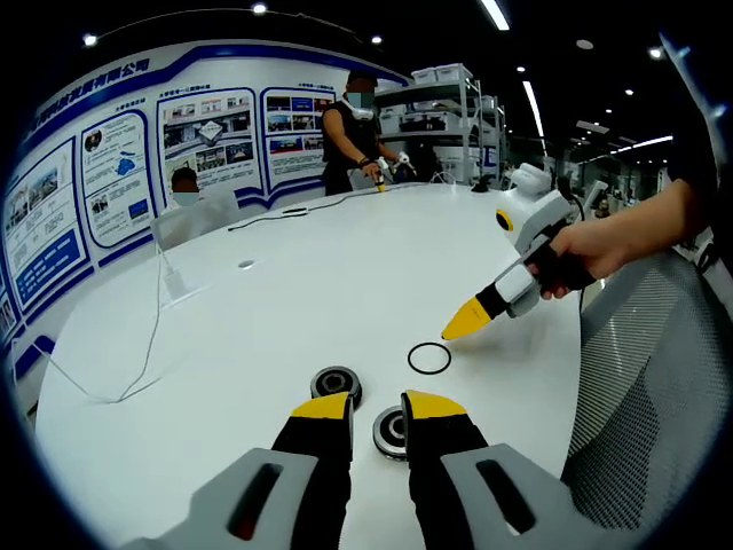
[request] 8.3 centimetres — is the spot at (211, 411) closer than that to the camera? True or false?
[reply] false
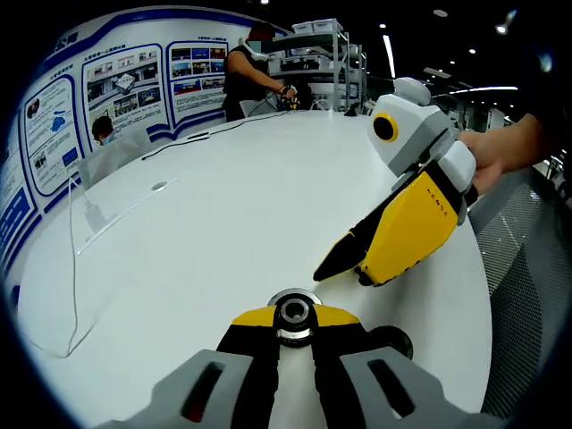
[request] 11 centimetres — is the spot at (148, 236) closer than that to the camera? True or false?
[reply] false
